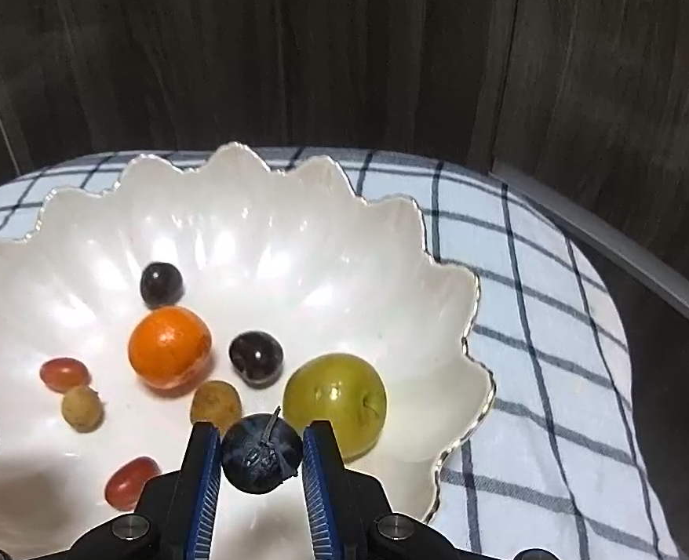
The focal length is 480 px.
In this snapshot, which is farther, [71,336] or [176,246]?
[176,246]

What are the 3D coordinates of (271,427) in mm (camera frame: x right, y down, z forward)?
(-18, 37, 118)

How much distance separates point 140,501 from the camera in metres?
0.083

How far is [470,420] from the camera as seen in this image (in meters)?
0.181

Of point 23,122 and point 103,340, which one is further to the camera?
point 23,122

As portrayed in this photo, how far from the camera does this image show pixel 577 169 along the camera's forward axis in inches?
18.64

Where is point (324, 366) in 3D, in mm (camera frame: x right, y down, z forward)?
(-8, 38, 209)

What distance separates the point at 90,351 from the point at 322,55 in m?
0.563

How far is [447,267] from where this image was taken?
0.244 m

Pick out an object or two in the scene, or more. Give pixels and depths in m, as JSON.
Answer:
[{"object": "green fruit", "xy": [334, 405], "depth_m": 0.199}, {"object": "small dark grape", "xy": [262, 453], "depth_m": 0.111}]

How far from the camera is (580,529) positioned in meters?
0.199

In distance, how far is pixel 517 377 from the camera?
10.62 inches

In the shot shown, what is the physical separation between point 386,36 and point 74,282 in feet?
1.588

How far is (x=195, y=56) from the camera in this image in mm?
612

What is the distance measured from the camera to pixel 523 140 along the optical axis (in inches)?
19.90

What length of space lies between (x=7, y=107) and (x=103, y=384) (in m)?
0.432

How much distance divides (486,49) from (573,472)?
1.423 feet
